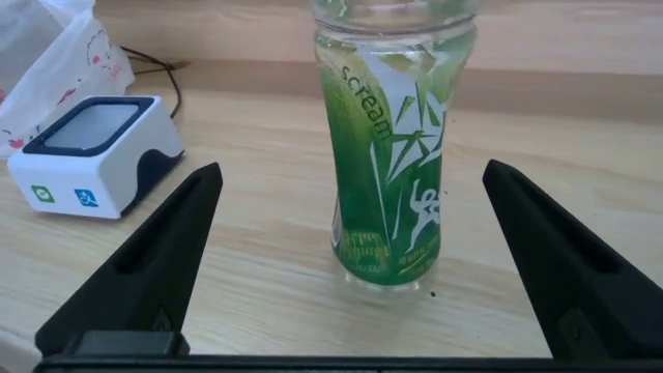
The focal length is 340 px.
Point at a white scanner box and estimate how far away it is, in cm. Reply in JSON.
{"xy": [93, 155], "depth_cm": 28.5}
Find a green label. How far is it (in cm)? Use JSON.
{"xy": [394, 155], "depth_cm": 15.5}
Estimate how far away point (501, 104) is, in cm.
39.8
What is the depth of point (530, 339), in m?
0.195
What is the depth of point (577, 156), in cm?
31.1
